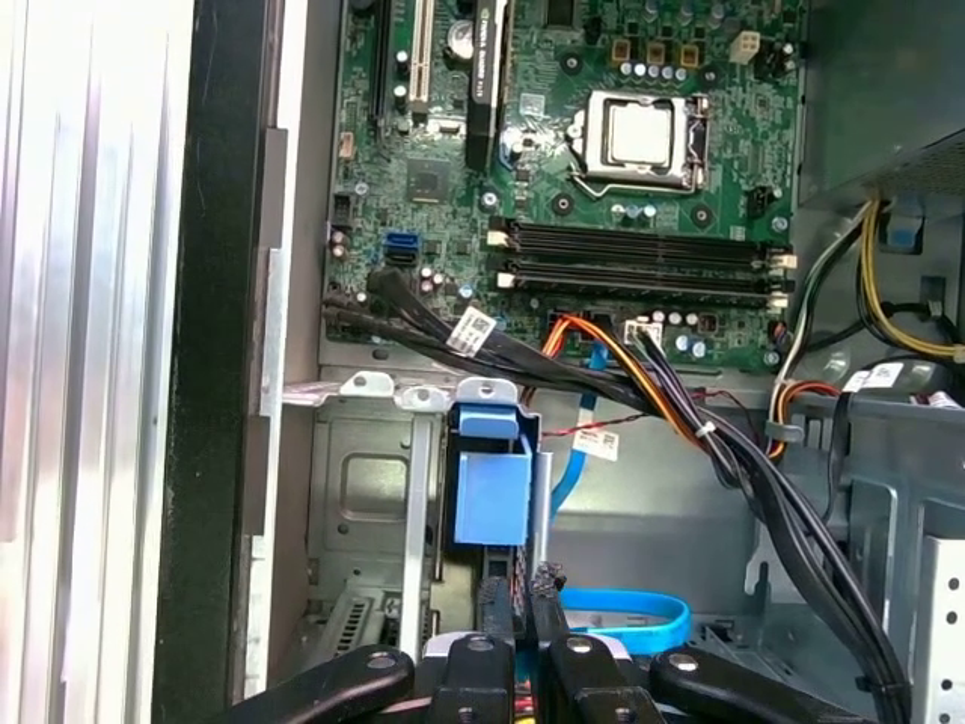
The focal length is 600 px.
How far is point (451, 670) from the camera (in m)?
0.102
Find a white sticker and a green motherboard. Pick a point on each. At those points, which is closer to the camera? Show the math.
White sticker: pixel (468, 338), depth: about 24.2 cm
Green motherboard: pixel (618, 192), depth: about 31.5 cm
Compare the depths: 24.2 < 31.5
Closer to the camera: white sticker
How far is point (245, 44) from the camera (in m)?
0.151
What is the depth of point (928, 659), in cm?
17.6
